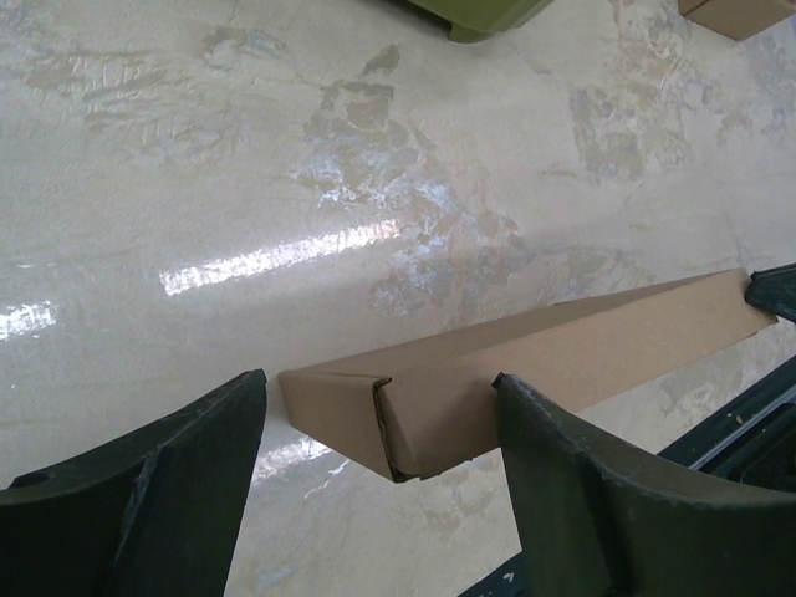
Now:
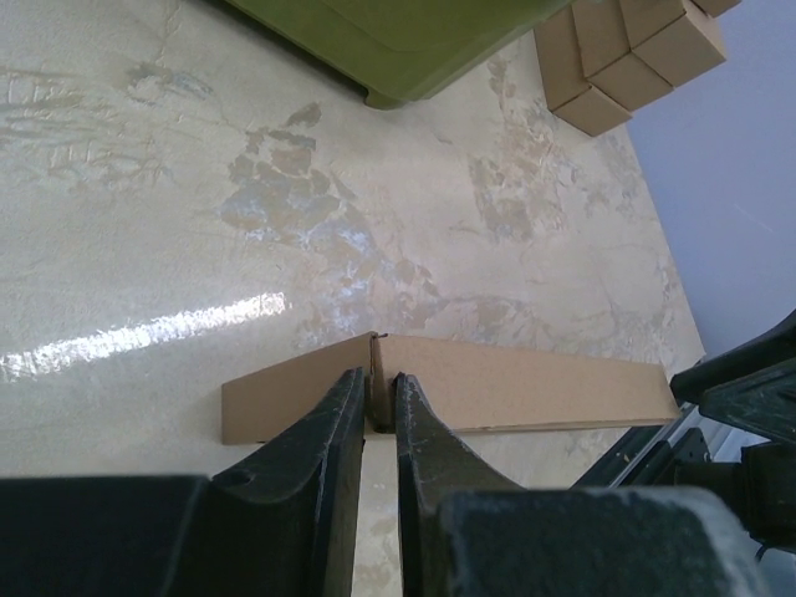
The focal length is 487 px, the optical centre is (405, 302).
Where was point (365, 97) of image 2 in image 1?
[448, 31]
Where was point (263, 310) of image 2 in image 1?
[338, 271]
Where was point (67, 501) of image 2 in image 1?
on the gripper
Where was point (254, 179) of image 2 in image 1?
[329, 138]
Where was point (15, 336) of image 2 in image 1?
[124, 303]
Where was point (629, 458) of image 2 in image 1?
[743, 419]
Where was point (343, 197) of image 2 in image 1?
[423, 147]
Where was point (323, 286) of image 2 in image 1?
[400, 244]
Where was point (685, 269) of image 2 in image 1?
out of view
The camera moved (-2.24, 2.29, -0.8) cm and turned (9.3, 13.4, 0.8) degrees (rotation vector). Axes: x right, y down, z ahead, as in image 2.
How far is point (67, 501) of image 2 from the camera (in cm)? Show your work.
In image 1: it moves with the camera, so can't triangulate
Estimated depth ≈ 3.2 cm
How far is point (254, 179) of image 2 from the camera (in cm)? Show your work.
In image 1: (329, 138)
Lens distortion: small
With the camera's turn undone = (329, 138) rotated by (-9.3, -13.4, -0.8) degrees = (209, 217)
Disparity in x = 209 − 254 = -45 px
Pixels from centre = 209 − 405 = -196 px
Depth = (focal length × move right − pixels from centre × move ahead) ÷ disparity = (487 × (-2.24) − (-196) × (-0.8)) ÷ (-45) = (-1090.88 − 156.8) ÷ (-45) = -1247.68 ÷ (-45) = 27.7 cm
